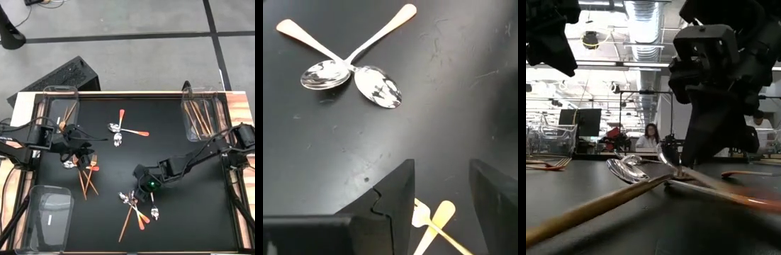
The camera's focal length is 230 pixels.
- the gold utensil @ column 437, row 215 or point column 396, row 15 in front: The gold utensil @ column 437, row 215.
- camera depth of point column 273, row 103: 303 mm.
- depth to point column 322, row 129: 291 mm.
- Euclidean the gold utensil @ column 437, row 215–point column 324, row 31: 290 mm.
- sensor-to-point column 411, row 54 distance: 326 mm.
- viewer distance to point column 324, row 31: 340 mm.
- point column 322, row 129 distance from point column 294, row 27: 153 mm.
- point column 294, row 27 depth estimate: 332 mm.
